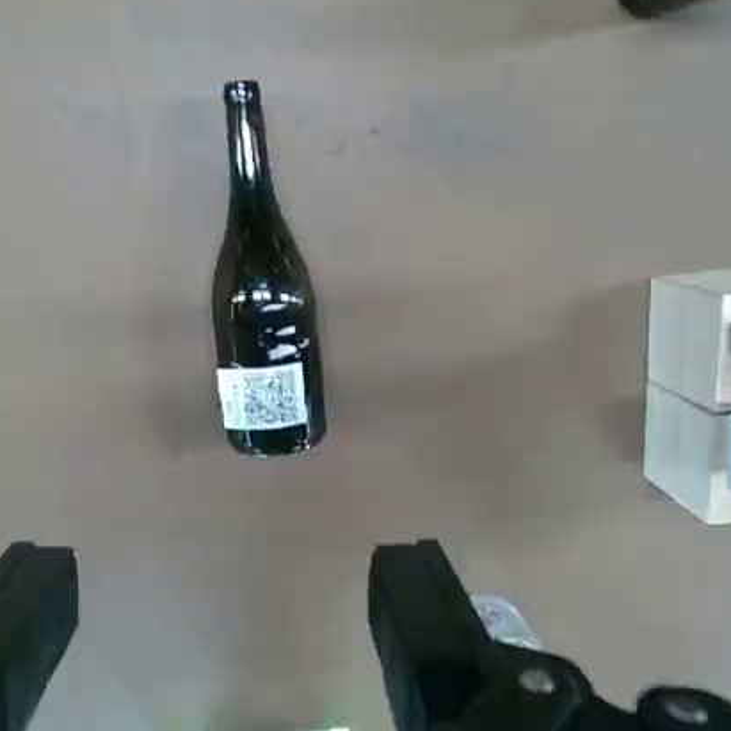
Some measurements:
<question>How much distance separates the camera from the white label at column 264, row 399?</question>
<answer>Roughly 0.540 meters.</answer>
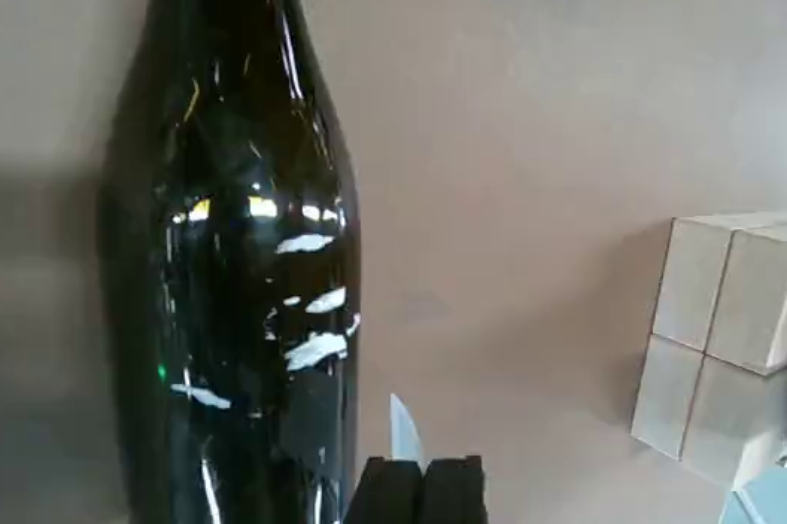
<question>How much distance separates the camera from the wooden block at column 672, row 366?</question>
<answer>Roughly 0.474 meters.</answer>
